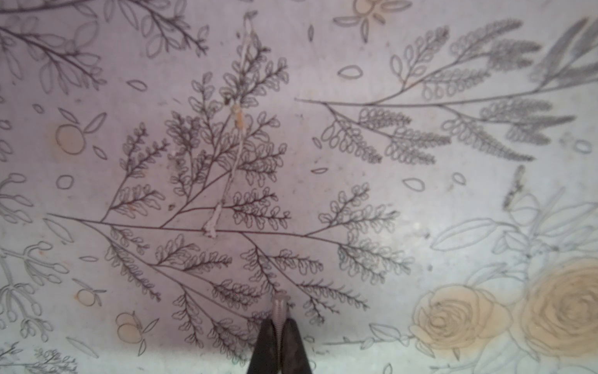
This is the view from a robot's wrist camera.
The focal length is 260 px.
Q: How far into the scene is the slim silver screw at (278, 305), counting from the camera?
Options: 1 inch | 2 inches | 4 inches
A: 4 inches
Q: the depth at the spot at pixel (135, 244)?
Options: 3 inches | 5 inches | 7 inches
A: 3 inches
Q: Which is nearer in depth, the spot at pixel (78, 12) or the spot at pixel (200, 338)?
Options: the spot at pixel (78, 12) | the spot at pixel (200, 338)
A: the spot at pixel (78, 12)
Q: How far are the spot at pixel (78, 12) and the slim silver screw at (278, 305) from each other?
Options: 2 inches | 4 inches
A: 4 inches
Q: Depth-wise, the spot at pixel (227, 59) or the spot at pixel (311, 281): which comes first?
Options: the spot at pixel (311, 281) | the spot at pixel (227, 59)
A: the spot at pixel (227, 59)
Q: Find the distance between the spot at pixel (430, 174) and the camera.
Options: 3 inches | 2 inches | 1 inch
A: 3 inches
